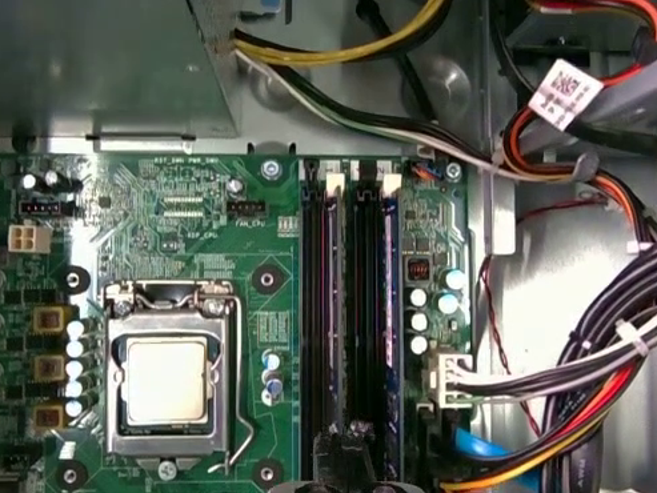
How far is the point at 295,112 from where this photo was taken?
221 millimetres

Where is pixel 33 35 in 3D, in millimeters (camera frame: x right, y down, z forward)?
(-69, -50, 120)

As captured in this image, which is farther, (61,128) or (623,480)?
(623,480)

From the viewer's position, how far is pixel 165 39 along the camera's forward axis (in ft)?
0.409

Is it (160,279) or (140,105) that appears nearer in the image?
(140,105)

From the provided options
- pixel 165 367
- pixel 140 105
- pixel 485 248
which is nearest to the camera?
pixel 140 105

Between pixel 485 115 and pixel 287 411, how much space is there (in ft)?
0.481

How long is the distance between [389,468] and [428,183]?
0.109 m

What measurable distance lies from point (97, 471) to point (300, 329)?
3.75 inches

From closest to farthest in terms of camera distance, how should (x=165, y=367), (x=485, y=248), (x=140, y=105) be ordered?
(x=140, y=105) < (x=165, y=367) < (x=485, y=248)

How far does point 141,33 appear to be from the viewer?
4.77 inches

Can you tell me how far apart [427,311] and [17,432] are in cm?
16.5

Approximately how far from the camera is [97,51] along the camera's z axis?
0.428 feet

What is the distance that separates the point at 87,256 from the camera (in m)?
0.202

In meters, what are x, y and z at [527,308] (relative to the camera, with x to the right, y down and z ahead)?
(0.086, 0.027, 0.232)

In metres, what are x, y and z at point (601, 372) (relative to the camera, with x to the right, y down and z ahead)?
(0.082, 0.038, 0.160)

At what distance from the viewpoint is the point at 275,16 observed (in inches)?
8.83

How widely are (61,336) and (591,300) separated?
8.71 inches

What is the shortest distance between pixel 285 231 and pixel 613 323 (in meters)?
0.118

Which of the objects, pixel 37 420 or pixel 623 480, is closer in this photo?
pixel 37 420

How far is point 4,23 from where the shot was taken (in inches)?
4.50

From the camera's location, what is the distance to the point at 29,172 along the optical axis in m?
0.202

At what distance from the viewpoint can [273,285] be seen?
20.8cm
